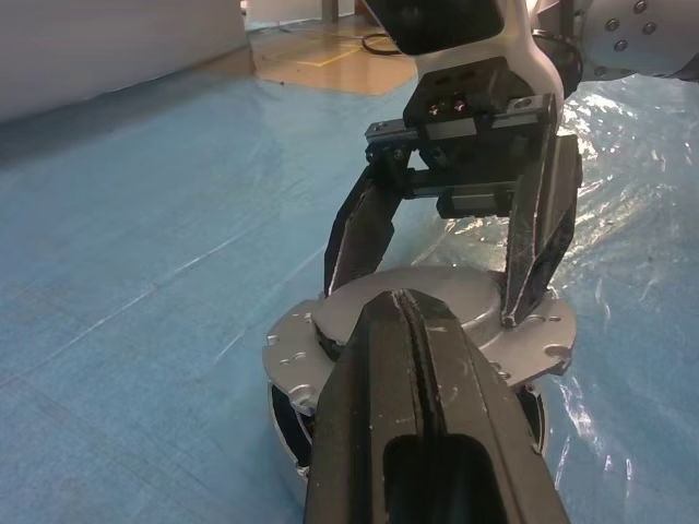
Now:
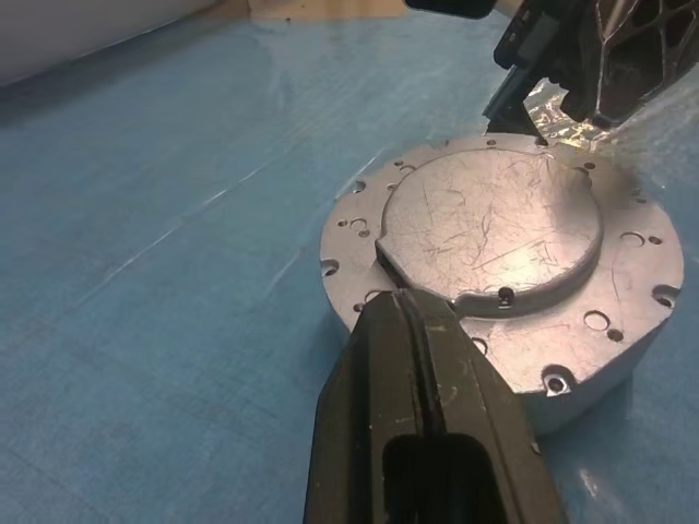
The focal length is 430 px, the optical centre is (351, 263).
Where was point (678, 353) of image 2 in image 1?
hidden
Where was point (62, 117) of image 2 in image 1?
[63, 163]
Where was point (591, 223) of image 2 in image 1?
hidden
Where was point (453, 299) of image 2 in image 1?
hidden
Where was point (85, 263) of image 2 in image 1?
[62, 319]
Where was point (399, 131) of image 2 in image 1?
hidden
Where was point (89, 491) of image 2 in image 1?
out of view
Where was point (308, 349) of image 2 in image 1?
[237, 423]
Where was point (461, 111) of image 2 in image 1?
[414, 203]
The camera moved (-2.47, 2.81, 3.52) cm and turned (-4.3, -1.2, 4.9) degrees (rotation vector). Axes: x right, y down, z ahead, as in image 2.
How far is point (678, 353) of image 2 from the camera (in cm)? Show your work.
In image 1: hidden, so can't triangulate
Depth: about 13.5 cm
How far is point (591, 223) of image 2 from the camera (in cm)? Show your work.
In image 1: hidden, so can't triangulate
Depth: about 11.2 cm
